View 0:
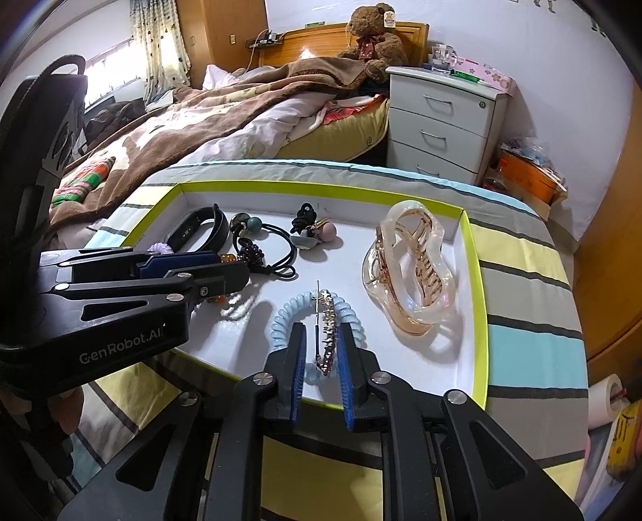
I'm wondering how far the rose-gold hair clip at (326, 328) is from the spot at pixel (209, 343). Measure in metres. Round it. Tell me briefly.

That's roughly 0.08 m.

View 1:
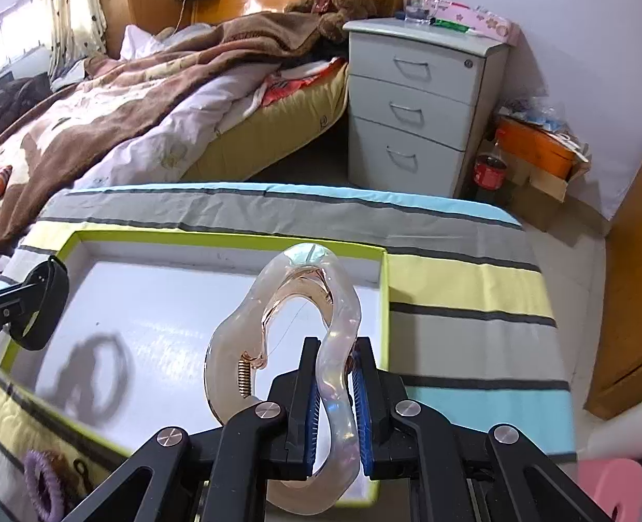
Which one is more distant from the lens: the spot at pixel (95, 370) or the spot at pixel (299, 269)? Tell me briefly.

The spot at pixel (95, 370).

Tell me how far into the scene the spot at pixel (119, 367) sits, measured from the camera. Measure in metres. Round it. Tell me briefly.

Estimated at 0.18 m.

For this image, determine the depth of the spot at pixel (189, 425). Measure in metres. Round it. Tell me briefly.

I'd estimate 0.16 m.

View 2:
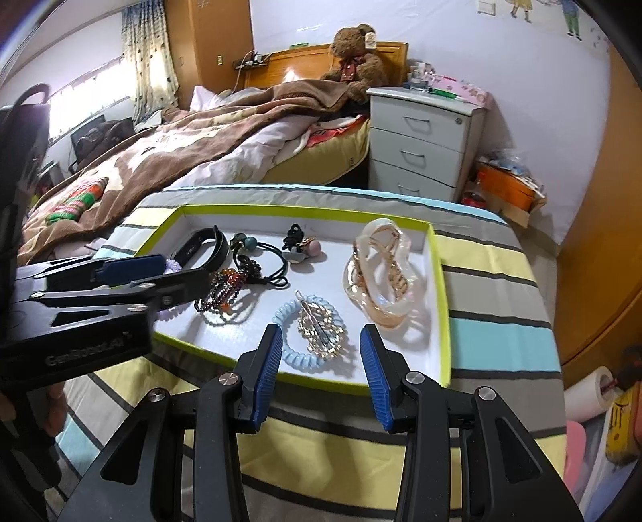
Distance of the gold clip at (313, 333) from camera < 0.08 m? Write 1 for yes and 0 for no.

0

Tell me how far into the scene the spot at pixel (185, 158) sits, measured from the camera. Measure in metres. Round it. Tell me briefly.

Around 0.61 m.

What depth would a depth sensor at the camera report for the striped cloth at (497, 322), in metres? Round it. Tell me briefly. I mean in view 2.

0.17 m, roughly.

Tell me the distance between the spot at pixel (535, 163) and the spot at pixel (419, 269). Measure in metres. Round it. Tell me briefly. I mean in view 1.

0.92 m or so.

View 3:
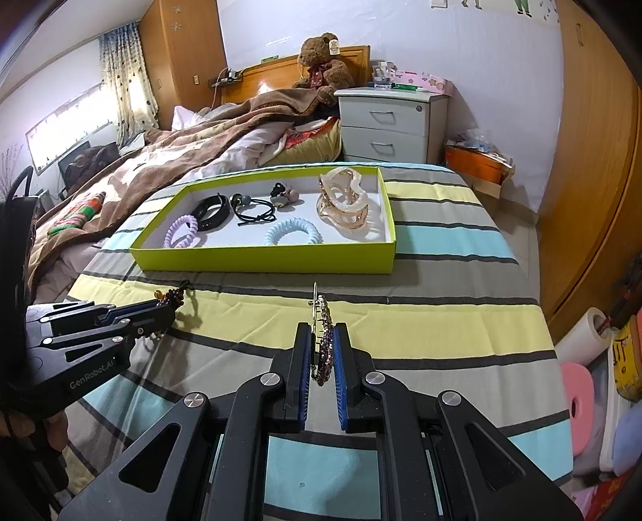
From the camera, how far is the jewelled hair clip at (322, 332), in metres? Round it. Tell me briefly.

Its depth is about 0.12 m.

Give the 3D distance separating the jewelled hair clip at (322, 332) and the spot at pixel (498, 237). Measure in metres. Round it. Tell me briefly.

Close to 0.23 m.

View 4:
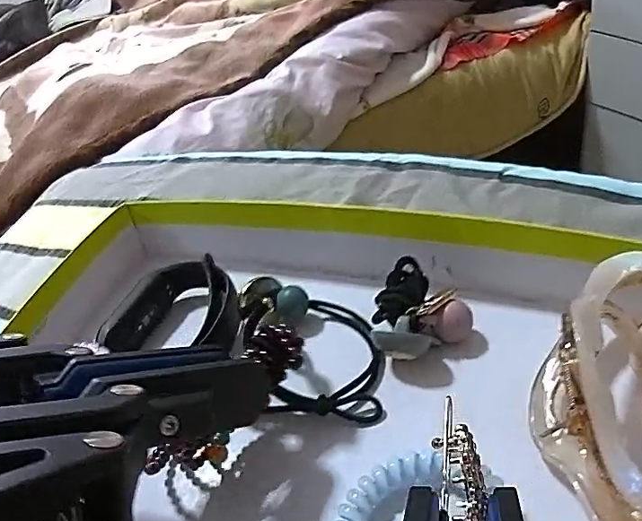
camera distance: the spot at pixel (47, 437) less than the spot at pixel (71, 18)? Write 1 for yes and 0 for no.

1

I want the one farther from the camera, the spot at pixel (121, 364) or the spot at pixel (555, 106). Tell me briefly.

It's the spot at pixel (555, 106).

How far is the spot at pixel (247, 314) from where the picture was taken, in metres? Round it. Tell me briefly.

0.21 m from the camera.

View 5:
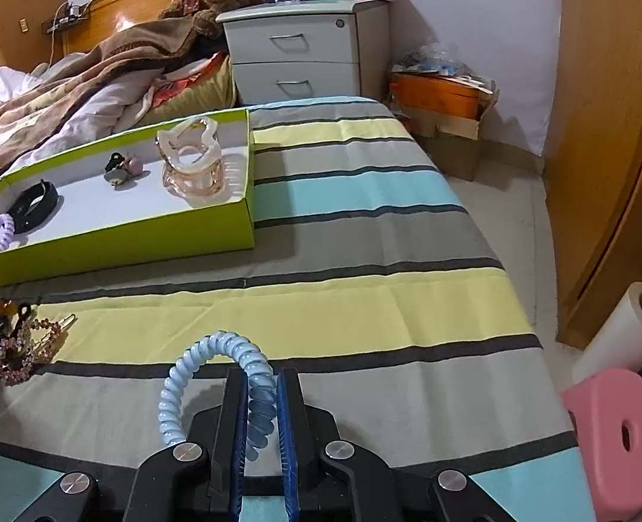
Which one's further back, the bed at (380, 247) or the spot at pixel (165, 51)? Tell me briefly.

The spot at pixel (165, 51) is the farther one.

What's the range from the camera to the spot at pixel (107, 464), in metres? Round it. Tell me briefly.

Maybe 0.12 m.

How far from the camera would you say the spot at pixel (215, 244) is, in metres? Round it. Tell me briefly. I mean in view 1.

0.22 m, roughly.

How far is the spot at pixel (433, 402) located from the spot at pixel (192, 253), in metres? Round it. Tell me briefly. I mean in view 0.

Estimated: 0.15 m.

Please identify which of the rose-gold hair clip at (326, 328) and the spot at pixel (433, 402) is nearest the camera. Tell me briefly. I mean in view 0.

It's the spot at pixel (433, 402).

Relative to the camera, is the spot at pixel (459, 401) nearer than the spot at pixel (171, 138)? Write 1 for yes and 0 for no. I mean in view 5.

1

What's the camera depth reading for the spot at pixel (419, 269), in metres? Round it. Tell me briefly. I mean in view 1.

About 0.23 m.

